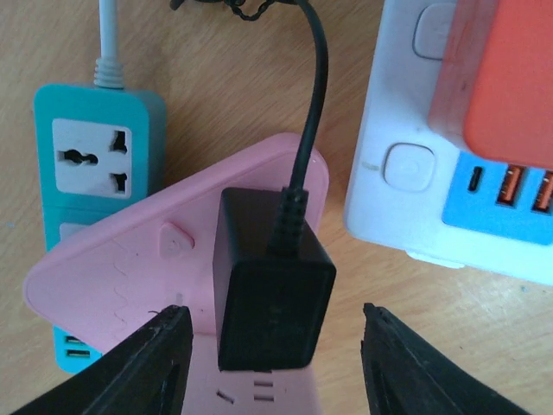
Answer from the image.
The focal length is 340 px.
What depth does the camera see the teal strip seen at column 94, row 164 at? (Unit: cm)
15.3
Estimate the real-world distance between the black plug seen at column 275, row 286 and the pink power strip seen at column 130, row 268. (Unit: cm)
8.2
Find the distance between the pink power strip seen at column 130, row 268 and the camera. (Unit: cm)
13.7
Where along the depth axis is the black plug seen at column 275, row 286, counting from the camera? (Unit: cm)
8.0
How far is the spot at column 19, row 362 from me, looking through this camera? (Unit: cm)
29.3
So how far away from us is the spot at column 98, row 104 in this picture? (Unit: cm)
14.2
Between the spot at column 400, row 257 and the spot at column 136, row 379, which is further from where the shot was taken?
spot at column 400, row 257
